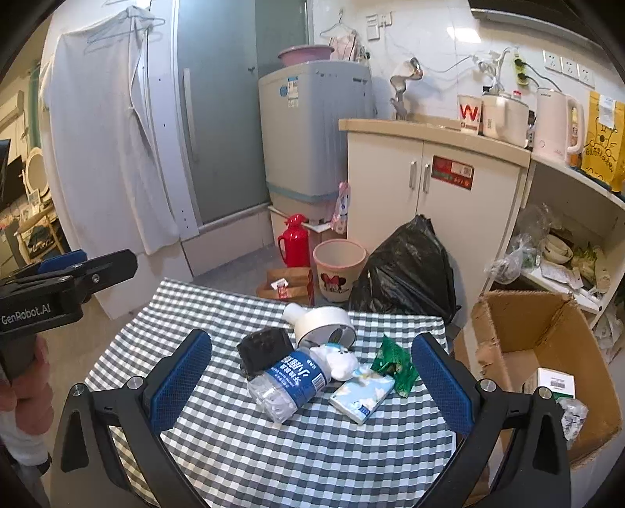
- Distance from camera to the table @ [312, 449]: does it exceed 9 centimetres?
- yes
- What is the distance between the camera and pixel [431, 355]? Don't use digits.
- nine centimetres
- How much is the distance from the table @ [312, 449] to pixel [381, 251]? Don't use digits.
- seventy-four centimetres
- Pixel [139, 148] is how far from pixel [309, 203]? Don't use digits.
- eighty-seven centimetres
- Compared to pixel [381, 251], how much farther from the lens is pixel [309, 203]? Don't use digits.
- twenty-six centimetres
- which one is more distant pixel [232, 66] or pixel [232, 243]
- pixel [232, 243]
